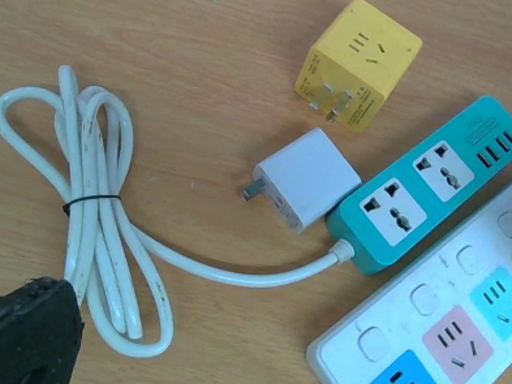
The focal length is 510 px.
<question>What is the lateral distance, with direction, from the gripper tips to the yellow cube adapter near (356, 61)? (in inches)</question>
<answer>1.2 in to the right.</answer>
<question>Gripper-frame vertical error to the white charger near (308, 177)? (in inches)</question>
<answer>3.8 in down.</answer>
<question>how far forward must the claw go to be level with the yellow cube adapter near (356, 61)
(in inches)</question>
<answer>9.6 in.</answer>
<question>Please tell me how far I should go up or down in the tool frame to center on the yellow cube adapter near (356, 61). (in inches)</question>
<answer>1.3 in down.</answer>
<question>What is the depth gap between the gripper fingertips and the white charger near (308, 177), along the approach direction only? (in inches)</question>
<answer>8.0 in.</answer>
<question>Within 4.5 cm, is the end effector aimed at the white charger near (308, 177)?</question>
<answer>No.</answer>
